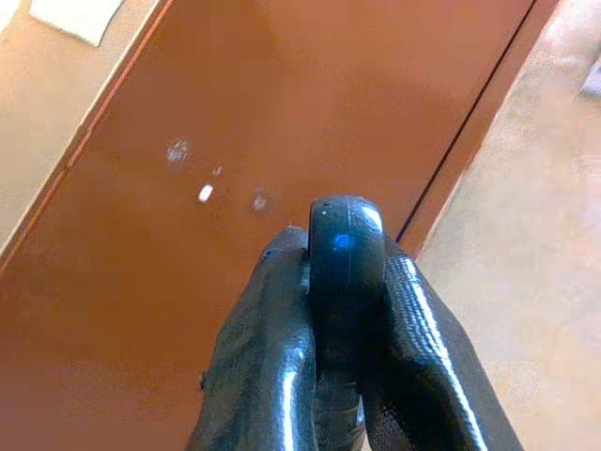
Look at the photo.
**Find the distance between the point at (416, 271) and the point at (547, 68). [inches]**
~34.1 inches

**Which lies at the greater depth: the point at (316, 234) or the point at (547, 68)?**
the point at (547, 68)

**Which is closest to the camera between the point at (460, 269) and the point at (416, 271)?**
the point at (416, 271)

